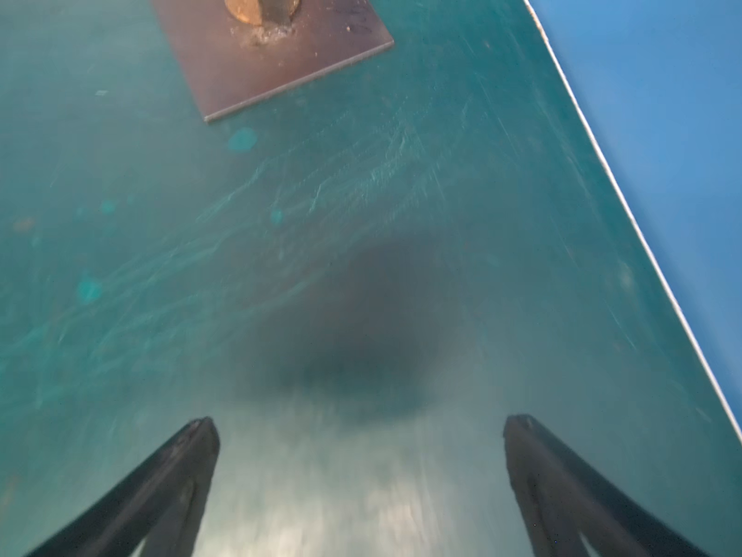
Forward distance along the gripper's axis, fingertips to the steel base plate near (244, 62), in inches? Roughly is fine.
around 8 in
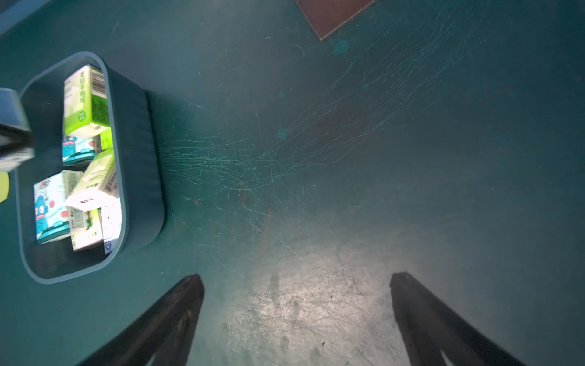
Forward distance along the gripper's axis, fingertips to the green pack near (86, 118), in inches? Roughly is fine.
around 7 in
